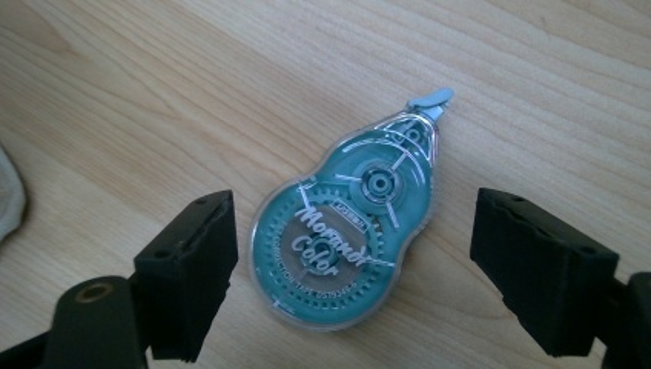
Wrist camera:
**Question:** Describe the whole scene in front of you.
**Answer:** A teal correction tape dispenser with a clear casing lies on a light wood-grain surface. Two black gripper fingers come in from the left and right, one on each side of it. Part of a pale, rounded object shows at the left edge.

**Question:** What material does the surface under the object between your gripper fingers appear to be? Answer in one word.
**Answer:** Wood

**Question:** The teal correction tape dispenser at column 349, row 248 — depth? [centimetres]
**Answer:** 10

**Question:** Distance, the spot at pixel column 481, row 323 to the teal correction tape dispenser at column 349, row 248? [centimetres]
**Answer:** 6

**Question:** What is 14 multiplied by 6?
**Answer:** 14 multiplied by 6 is 84.

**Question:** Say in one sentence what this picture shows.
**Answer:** It shows a teal correction tape dispenser lying on a light wooden surface between two black gripper fingers.

